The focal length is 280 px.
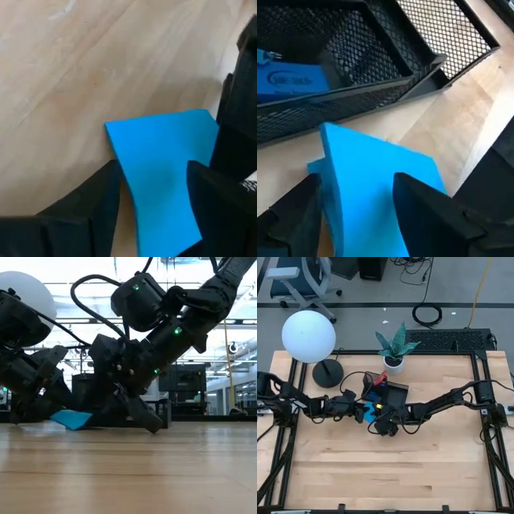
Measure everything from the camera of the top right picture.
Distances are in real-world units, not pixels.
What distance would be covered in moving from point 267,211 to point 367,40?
113 mm

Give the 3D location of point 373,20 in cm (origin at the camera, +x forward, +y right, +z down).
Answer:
(14.7, -0.7, -5.7)

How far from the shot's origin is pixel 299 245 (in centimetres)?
6.2

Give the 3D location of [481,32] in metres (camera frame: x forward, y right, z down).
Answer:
(0.216, 0.067, -0.069)

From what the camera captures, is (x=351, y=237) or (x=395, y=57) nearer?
(x=351, y=237)

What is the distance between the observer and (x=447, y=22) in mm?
234

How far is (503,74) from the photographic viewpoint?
379 millimetres

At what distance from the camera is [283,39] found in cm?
13.9

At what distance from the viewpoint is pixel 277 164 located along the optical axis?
0.380ft

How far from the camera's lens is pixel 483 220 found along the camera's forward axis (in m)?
0.072

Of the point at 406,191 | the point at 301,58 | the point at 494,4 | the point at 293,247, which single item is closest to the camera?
the point at 293,247

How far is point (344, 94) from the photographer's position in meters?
0.112

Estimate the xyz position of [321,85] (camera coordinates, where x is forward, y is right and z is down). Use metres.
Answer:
(0.140, -0.033, -0.022)

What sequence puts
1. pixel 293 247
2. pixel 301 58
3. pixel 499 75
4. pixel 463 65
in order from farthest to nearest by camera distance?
pixel 499 75
pixel 463 65
pixel 301 58
pixel 293 247

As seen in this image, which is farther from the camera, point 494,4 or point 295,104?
point 494,4

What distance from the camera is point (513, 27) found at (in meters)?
0.525

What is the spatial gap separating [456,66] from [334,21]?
0.116 m

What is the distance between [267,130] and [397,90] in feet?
0.248

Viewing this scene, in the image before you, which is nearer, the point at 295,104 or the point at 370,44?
the point at 295,104

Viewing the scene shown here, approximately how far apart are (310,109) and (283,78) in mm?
31

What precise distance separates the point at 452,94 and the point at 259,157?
191 millimetres

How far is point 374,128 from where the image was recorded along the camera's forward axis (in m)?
0.170

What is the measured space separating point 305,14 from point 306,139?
0.215 ft
